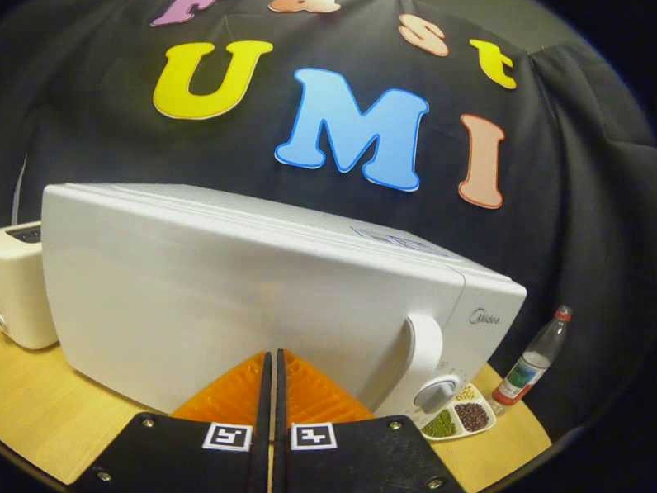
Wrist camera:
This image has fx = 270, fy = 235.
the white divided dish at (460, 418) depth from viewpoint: 26.3 cm.
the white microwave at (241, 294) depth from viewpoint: 14.1 cm.
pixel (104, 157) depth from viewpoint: 50.2 cm.
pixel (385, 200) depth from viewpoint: 61.2 cm.
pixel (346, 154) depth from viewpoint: 58.9 cm.
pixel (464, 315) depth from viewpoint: 15.7 cm.
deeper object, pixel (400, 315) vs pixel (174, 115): Pixel (174, 115).
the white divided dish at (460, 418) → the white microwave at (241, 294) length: 35.8 cm.
